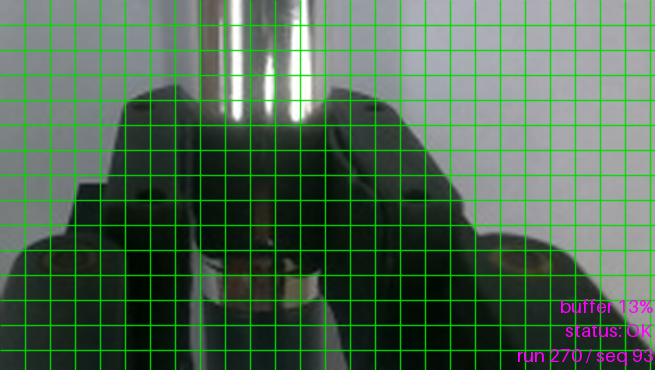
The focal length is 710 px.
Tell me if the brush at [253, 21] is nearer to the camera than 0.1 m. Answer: yes
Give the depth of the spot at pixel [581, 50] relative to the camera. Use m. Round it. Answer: Somewhere near 0.12 m.
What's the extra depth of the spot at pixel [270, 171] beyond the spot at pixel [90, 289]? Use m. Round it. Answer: 0.02 m more distance.
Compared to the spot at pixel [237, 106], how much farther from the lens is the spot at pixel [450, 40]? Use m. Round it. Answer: Approximately 0.03 m.
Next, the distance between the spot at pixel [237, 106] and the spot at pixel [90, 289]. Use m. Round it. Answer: ~0.03 m
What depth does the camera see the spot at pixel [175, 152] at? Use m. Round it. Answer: Estimated at 0.08 m.
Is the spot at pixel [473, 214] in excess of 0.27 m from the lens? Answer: no
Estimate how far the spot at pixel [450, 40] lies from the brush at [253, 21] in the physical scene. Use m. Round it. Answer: About 0.04 m apart.
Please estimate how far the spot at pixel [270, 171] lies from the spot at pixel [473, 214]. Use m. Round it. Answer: It comes to 0.05 m.
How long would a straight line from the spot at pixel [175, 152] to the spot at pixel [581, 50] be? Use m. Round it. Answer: Roughly 0.07 m in a straight line.
